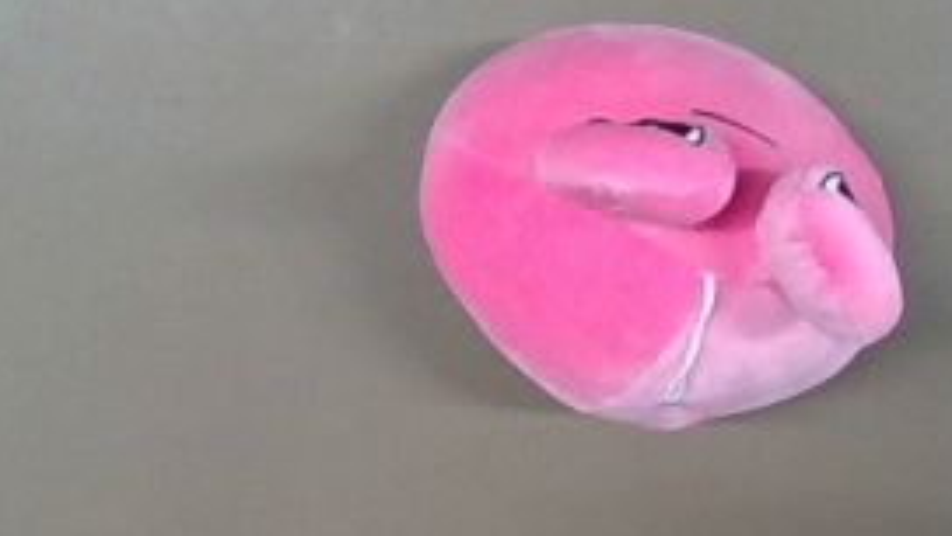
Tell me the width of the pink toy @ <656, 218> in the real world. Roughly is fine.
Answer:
170 mm.
